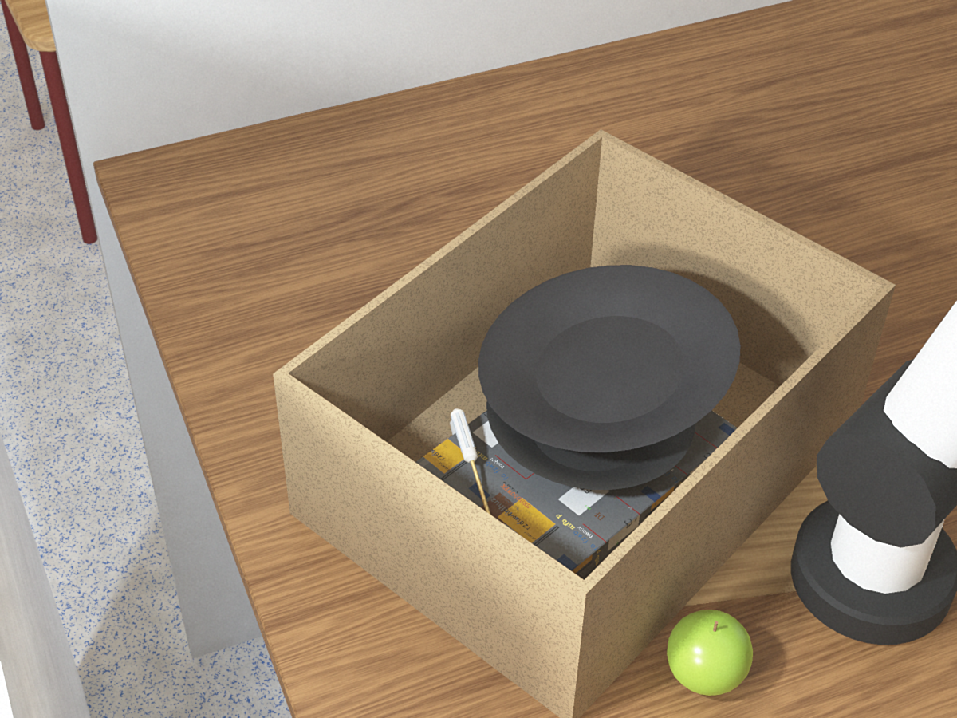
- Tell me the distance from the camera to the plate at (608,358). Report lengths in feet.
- 4.1 ft
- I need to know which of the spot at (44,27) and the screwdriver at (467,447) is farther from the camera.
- The spot at (44,27)
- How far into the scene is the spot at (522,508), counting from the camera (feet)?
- 3.9 ft
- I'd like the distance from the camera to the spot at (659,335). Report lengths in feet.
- 4.2 ft
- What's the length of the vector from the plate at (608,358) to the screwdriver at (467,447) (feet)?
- 0.5 ft
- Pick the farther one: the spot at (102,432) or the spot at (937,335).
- The spot at (102,432)
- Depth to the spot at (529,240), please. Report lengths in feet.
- 4.4 ft
